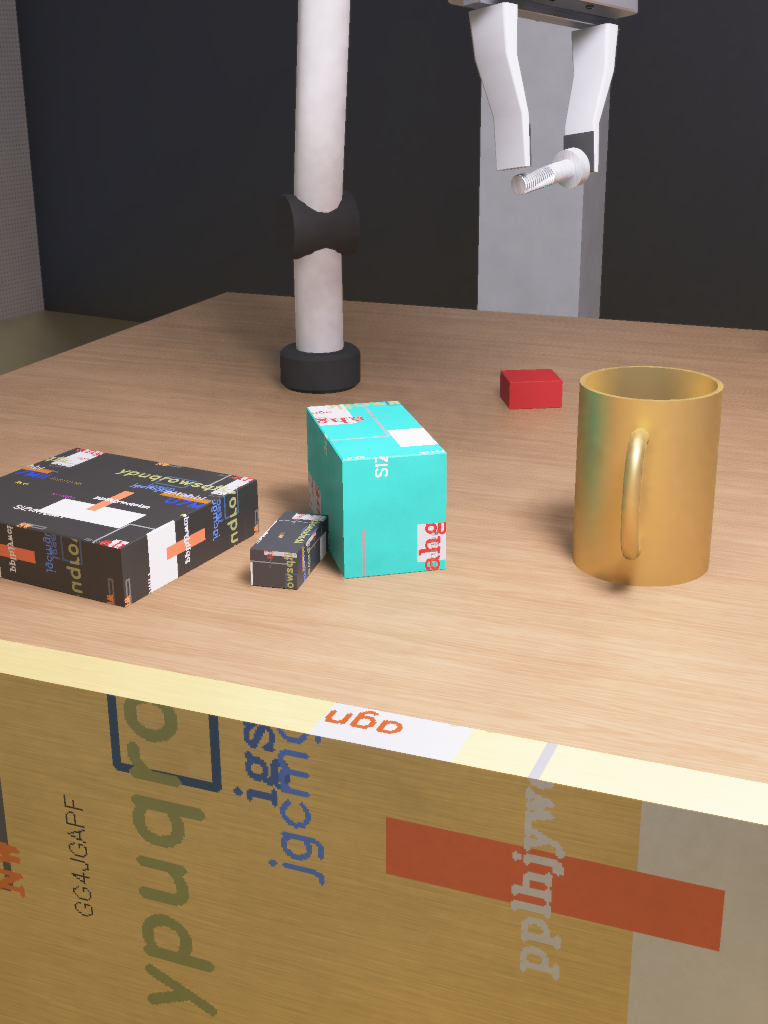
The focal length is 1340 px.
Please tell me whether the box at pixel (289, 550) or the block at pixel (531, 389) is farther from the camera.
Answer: block
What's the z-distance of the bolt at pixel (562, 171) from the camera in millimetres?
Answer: 794
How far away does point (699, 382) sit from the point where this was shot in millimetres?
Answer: 809
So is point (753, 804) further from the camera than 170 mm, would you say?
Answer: yes
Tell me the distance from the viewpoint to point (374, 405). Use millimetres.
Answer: 887
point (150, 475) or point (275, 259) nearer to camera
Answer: point (150, 475)
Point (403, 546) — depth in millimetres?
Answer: 803
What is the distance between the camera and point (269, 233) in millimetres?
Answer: 4165
